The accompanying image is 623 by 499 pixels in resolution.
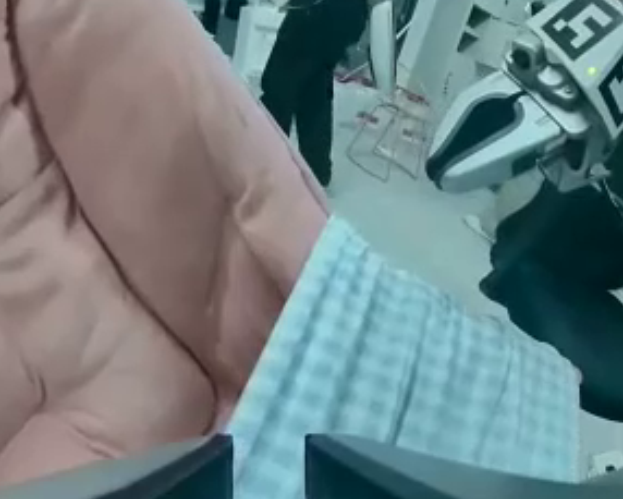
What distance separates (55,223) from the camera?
0.22m

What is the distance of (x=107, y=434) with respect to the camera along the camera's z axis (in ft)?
0.73

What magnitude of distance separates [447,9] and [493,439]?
3132 mm

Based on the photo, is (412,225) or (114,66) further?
(412,225)

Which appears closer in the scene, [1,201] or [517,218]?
[1,201]

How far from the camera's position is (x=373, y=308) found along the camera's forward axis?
279 mm

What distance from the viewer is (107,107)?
0.727 feet

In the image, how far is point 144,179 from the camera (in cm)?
24.4

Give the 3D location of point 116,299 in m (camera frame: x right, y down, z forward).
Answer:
(-0.171, 0.043, 0.253)

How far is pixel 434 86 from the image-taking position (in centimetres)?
257.6

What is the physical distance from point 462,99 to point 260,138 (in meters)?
0.19

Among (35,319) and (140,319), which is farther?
(140,319)

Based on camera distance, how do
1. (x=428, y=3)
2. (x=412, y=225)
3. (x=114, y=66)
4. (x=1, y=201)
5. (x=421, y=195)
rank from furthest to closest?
1. (x=428, y=3)
2. (x=421, y=195)
3. (x=412, y=225)
4. (x=114, y=66)
5. (x=1, y=201)

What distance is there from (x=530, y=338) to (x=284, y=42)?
1.52 meters

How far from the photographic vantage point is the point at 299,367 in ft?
0.71

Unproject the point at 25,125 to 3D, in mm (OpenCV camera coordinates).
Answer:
(-226, -106, 196)

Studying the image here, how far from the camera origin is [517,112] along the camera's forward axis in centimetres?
24.4

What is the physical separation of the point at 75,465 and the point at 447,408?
31.0 centimetres

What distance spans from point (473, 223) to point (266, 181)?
205.4 centimetres

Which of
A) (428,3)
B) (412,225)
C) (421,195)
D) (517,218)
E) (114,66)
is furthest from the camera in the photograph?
(428,3)

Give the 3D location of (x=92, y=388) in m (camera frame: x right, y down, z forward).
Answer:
(-0.184, 0.119, 0.225)

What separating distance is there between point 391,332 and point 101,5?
1.212 ft

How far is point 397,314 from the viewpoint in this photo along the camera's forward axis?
284 mm
